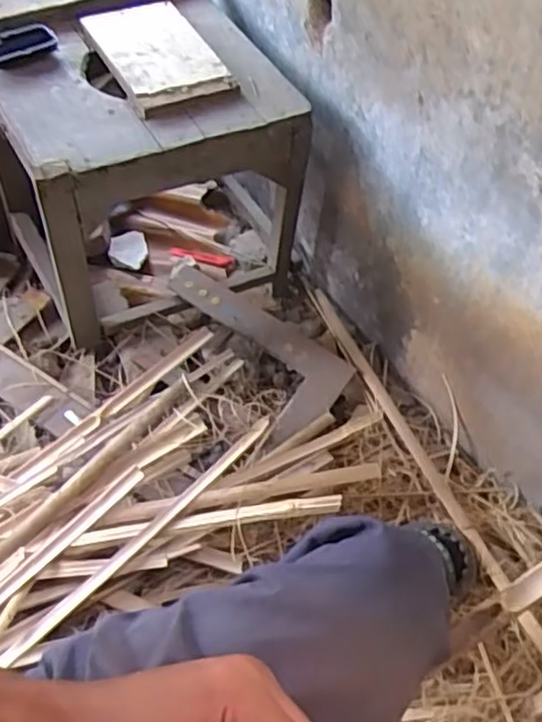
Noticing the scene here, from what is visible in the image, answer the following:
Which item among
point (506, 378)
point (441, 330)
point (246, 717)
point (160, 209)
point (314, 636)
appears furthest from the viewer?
point (160, 209)

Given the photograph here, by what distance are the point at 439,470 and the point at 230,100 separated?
0.670 metres

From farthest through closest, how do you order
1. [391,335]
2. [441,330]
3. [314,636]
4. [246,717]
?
[391,335]
[441,330]
[314,636]
[246,717]

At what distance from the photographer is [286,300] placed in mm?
1416

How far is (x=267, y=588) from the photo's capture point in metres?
0.541

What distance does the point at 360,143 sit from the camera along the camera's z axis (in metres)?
1.079

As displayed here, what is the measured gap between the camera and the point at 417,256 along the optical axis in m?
1.085

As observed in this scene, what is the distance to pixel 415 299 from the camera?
44.70 inches

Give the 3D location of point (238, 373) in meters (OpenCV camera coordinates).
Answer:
(-0.056, 0.022, 1.234)

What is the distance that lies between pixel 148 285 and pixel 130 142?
1.467 feet

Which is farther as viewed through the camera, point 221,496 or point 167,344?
point 167,344

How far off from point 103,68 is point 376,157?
44.3cm

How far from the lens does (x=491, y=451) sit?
111.1cm

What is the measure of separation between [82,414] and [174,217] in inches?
19.89

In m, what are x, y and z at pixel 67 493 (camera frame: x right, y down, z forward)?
(-0.295, 0.191, 1.032)

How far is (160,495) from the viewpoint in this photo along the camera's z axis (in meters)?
1.058

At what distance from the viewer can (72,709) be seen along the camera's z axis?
0.315m

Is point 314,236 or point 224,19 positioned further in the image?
point 314,236

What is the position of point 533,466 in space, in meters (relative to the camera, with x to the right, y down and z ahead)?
(0.393, 0.158, 1.040)

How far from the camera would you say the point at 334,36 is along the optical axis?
102.9 centimetres

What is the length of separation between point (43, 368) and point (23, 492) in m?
0.271

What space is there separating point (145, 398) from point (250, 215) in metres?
0.481
